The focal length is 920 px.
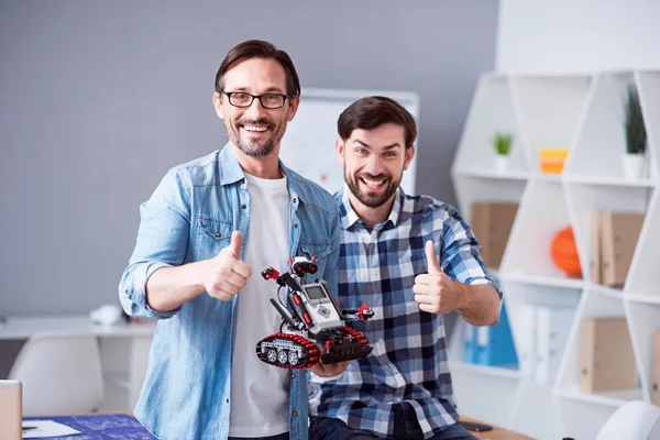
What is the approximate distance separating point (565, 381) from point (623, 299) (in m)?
0.51

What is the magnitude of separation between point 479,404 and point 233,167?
3197 millimetres

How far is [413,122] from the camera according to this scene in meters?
2.84

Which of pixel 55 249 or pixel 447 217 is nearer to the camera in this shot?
pixel 447 217

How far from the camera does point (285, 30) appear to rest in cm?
486

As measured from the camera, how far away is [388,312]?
108 inches

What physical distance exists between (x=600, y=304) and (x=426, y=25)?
6.21ft

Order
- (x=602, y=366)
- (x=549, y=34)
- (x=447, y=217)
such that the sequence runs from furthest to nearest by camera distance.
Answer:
(x=549, y=34)
(x=602, y=366)
(x=447, y=217)

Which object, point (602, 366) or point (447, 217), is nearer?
point (447, 217)

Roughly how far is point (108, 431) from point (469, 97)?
3.25 metres

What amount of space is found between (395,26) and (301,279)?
3434 mm

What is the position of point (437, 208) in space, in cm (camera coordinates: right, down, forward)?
(33, -4, 285)

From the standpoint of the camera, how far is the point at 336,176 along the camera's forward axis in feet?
15.1

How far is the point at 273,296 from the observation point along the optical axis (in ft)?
6.67

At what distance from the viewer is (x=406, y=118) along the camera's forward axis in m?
2.81

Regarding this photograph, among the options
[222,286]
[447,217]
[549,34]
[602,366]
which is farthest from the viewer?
[549,34]

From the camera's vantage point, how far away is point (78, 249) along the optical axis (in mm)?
4527

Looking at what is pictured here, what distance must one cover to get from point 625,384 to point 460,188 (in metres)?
1.35

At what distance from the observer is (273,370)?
2.02 metres

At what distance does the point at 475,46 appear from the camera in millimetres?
5289

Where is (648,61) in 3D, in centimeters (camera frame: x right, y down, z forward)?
(150, -75, 434)

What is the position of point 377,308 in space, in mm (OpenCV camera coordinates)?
(142, 262, 2723)
